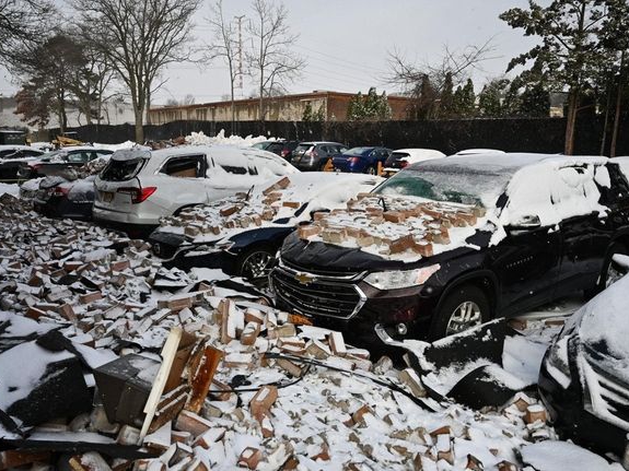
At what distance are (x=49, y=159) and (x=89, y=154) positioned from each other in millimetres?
1184

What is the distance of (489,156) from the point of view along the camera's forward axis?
5.50m

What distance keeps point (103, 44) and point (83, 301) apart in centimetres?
3431

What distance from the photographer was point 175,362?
284 cm

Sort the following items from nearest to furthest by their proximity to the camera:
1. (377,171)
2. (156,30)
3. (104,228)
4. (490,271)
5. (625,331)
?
(625,331)
(490,271)
(104,228)
(377,171)
(156,30)

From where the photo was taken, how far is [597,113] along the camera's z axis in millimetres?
20301

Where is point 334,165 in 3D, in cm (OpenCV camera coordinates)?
(80, -283, 1974)

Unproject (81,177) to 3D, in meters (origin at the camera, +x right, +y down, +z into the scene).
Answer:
(-6.31, -1.57, 13.32)

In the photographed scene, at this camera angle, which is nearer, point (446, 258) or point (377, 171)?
point (446, 258)

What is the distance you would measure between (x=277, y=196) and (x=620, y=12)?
59.7 feet

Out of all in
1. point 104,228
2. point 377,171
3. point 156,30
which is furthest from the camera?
point 156,30

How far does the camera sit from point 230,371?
3.67m

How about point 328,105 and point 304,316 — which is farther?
point 328,105

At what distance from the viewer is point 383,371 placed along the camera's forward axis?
12.4 feet

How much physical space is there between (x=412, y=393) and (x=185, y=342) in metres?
1.68

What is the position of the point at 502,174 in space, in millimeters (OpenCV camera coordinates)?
(1904, -620, 4930)

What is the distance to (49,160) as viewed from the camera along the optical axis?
1589cm

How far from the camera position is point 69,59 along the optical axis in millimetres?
21282

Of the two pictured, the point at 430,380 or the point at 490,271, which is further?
the point at 490,271

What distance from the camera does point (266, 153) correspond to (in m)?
8.28

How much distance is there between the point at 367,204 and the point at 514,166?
1557 mm

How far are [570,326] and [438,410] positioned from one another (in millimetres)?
1118

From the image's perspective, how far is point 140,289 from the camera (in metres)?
5.39
